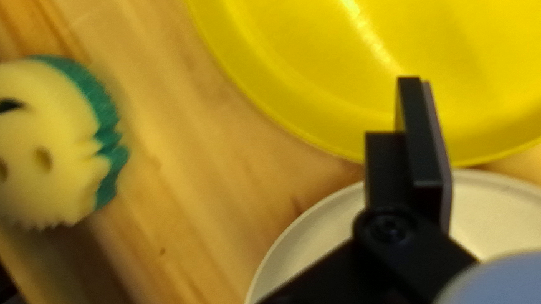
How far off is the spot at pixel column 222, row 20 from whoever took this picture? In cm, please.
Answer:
35.7 centimetres
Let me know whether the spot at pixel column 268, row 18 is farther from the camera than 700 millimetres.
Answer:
nope
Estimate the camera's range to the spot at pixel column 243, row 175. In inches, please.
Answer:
15.7 inches
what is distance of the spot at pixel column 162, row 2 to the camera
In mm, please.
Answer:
386 millimetres
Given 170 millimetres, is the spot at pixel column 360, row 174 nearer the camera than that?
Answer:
nope
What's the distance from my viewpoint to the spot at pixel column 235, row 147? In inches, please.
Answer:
15.6 inches
